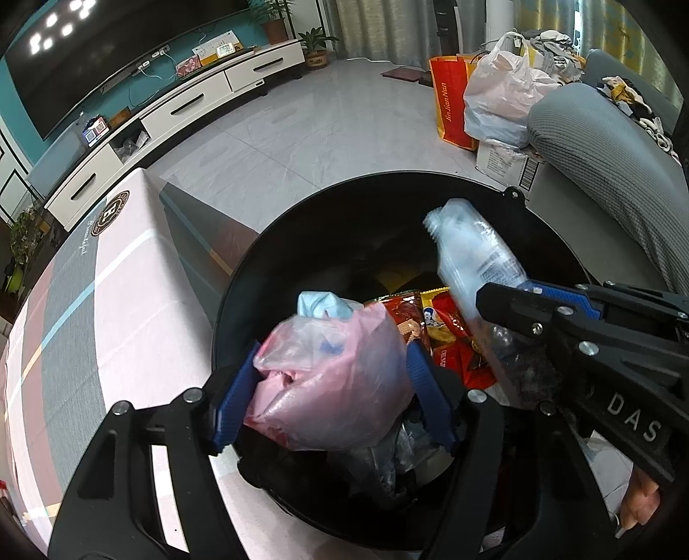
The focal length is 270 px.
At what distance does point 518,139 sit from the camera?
1.758 ft

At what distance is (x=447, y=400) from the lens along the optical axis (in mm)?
68

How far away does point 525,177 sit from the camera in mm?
595

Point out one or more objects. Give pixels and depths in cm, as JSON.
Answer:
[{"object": "bottle", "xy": [469, 263], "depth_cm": 13.1}, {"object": "round black trash bin", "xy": [328, 216], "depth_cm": 17.7}, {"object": "pink plastic bag", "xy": [332, 378], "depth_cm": 8.4}, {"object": "white TV cabinet", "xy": [172, 113], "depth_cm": 113.8}, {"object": "orange bag", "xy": [450, 98], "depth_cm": 68.8}]

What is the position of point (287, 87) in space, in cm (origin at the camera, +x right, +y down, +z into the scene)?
(-32.5, -129.4, 146.8)

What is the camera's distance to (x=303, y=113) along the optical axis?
45.46 inches

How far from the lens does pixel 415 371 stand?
0.306 ft

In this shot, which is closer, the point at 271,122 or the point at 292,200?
the point at 292,200

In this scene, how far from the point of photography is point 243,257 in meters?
0.147

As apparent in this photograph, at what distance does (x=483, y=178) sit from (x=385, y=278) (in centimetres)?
73.6

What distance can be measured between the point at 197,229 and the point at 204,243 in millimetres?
28

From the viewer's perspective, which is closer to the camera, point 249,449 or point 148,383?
point 249,449

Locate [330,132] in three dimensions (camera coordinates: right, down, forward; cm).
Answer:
(-1.3, -59.4, 99.1)

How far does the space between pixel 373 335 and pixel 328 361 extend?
20 mm

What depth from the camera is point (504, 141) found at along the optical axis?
575mm

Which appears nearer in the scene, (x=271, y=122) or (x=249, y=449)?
(x=249, y=449)

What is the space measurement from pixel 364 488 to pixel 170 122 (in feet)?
5.868

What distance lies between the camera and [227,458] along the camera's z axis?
10.1cm
